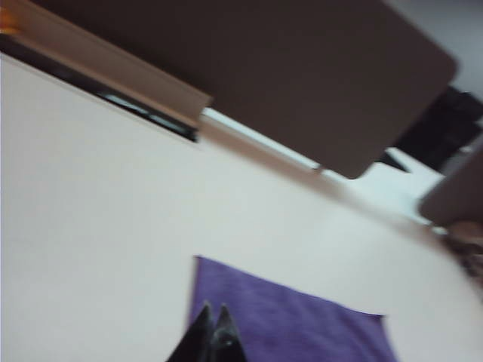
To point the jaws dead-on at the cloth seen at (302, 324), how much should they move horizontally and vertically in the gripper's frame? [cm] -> right by 6.9 centimetres, down by 25.5 centimetres
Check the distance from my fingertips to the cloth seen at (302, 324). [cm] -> 33.2 centimetres
